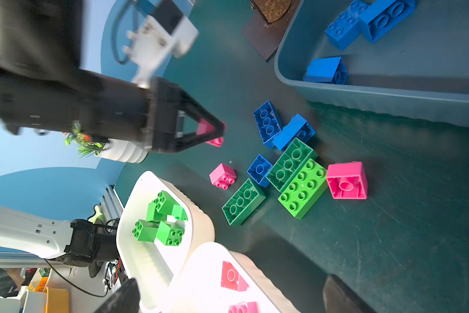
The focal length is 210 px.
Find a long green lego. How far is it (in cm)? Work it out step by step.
Pixel: (298, 152)
Edge pixels: (280, 156), (297, 172)
Apparent span = √((297 - 280)² + (172 - 156)²) = 23 px
True span ≈ 3.0 cm
Depth = focal length × true span / apparent span = 210 × 3.0 / 23 = 27.4 cm
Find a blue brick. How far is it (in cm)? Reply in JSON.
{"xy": [386, 13], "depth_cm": 24.0}
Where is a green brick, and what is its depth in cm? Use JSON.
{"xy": [308, 185], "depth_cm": 24.4}
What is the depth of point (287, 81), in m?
0.254
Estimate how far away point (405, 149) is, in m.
0.207
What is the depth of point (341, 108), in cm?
26.4
